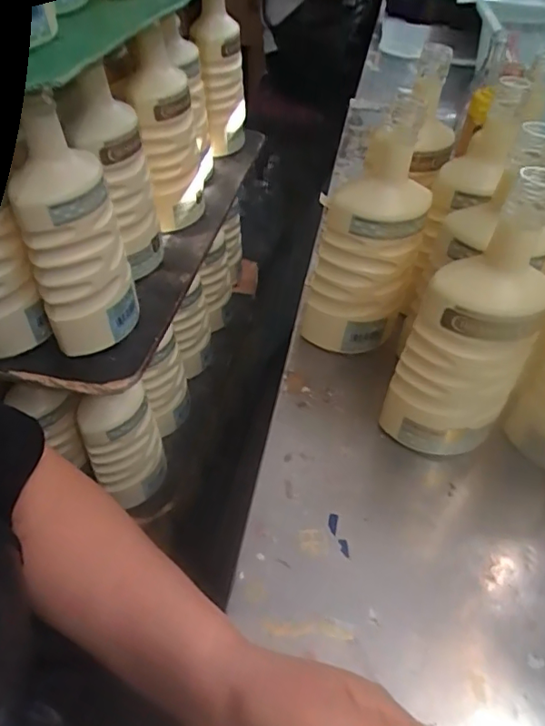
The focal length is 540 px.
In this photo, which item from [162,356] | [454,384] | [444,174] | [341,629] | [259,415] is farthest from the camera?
[259,415]

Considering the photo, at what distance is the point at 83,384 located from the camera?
517 mm

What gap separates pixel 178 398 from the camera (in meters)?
0.779

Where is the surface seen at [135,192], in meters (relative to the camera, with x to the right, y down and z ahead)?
(-0.142, -0.177, 0.563)

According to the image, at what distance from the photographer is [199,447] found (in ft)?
2.719

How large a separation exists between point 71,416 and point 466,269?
46.4 cm

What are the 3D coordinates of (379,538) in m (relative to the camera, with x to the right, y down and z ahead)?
(0.088, 0.145, 0.447)

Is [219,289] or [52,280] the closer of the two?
[52,280]

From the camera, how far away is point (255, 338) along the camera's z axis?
46.99 inches

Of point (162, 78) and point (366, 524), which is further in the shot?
point (162, 78)

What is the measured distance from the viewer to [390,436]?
1.702 ft

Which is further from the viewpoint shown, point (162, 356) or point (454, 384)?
point (162, 356)

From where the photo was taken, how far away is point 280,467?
1.587 ft

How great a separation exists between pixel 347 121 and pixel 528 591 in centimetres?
76.4

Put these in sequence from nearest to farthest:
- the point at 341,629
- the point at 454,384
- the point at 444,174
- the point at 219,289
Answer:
the point at 341,629 → the point at 454,384 → the point at 444,174 → the point at 219,289

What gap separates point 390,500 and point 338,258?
8.86 inches

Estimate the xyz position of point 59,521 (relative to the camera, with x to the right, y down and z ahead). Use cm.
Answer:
(-13.3, 9.9, 34.0)

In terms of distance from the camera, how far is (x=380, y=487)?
48.2 centimetres

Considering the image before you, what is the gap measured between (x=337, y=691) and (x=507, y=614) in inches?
8.02

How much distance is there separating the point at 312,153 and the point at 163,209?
70.8 centimetres

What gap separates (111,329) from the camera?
53.4 centimetres

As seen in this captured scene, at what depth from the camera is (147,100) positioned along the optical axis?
0.556m

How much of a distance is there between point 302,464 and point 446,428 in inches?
5.16
